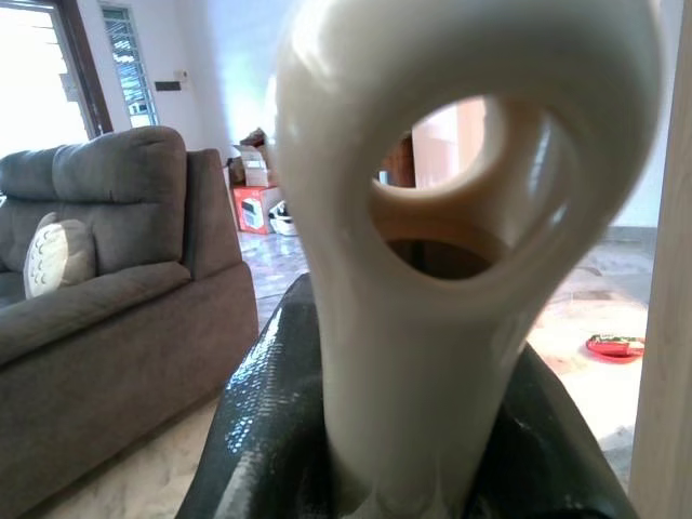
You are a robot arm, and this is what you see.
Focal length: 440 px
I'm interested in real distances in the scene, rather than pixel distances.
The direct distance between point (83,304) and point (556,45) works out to 1040 mm.
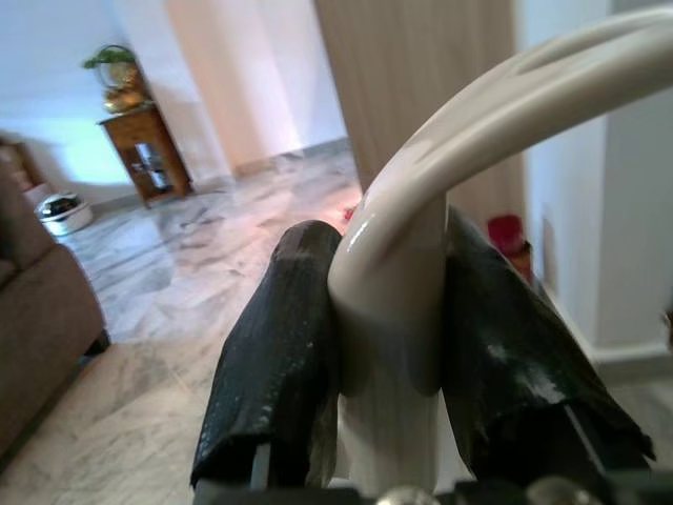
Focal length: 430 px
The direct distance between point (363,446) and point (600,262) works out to 876 mm.
